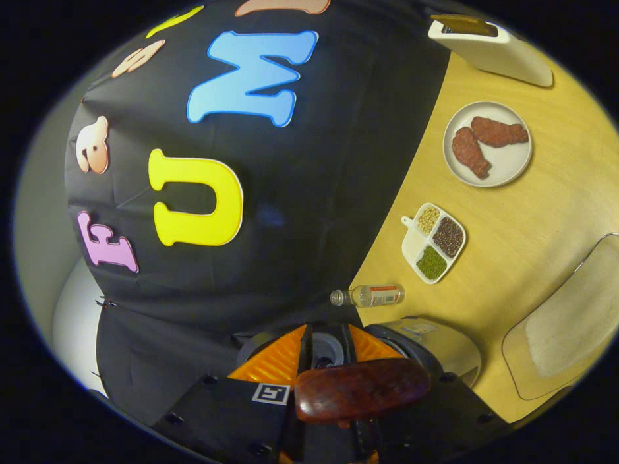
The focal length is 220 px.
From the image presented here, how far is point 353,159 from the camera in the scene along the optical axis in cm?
54.1

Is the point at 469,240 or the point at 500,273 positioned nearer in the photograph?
the point at 500,273

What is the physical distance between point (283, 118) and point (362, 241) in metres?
0.504

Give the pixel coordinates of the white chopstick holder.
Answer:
(491, 46)

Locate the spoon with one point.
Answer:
[358, 389]

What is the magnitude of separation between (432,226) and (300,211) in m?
0.370

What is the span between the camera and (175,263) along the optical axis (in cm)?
69.0

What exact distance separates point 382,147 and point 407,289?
443 millimetres

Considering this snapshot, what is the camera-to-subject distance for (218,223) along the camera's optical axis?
23.02 inches

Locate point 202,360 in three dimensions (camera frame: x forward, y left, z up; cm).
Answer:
(78.8, 56.9, -73.7)

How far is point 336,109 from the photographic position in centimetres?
45.6

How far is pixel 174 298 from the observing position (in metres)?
0.755

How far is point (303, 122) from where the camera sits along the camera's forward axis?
18.69 inches

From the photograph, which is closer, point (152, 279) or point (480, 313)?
point (480, 313)

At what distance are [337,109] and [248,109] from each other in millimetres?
229

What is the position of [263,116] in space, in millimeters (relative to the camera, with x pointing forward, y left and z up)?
(457, 123, 333)

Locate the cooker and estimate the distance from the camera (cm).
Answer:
(438,345), 23.4 cm

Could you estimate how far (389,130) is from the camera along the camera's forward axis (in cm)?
48.8

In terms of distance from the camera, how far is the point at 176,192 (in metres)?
0.531

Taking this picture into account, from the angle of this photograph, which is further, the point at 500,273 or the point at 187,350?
the point at 187,350
